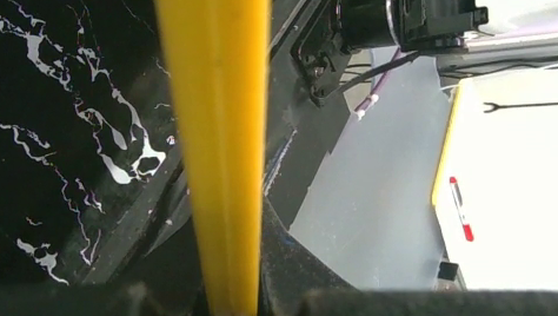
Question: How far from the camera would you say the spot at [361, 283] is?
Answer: 581 mm

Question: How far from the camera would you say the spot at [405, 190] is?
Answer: 698 mm

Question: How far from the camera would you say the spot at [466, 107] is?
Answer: 901 mm

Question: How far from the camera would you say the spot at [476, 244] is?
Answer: 951 mm

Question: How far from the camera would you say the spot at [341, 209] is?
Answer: 538 mm

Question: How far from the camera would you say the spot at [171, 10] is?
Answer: 42 mm

